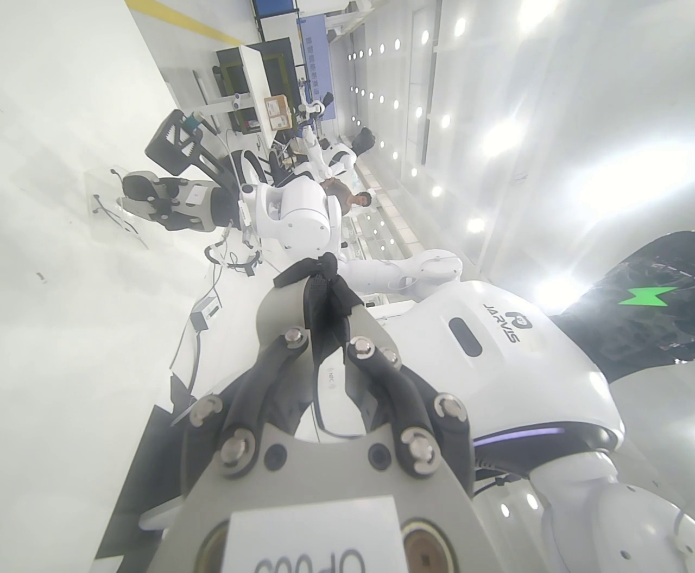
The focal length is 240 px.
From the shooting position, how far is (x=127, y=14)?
0.456 meters

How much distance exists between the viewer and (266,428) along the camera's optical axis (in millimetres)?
67

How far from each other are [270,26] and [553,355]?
20.619ft

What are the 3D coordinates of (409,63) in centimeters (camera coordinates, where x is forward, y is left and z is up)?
(465.4, -144.9, 424.9)

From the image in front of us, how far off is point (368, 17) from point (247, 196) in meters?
7.397

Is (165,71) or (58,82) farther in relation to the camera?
(165,71)

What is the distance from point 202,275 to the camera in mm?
543

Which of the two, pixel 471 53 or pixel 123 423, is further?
pixel 471 53

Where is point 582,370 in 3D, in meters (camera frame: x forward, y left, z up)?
(0.333, -0.341, -0.118)

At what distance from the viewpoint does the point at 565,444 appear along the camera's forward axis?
30.3 centimetres

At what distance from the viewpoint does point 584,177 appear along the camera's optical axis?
2.641 metres

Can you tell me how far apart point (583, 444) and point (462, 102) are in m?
4.989

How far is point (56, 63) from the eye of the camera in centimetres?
30.7

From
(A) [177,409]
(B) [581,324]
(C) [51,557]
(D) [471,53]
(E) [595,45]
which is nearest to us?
(C) [51,557]

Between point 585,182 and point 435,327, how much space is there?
11.848 ft

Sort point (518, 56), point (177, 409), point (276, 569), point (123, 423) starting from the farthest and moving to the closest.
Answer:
point (518, 56), point (177, 409), point (123, 423), point (276, 569)

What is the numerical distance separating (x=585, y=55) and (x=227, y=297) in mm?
4185

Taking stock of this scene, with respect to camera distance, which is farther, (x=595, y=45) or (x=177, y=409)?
(x=595, y=45)

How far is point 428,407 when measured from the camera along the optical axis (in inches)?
2.91

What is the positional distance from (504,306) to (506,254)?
413.3 centimetres

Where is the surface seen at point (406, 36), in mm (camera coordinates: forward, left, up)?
(4594, -1379, 4720)

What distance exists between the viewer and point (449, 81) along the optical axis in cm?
397.9

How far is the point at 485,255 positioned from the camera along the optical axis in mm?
4085
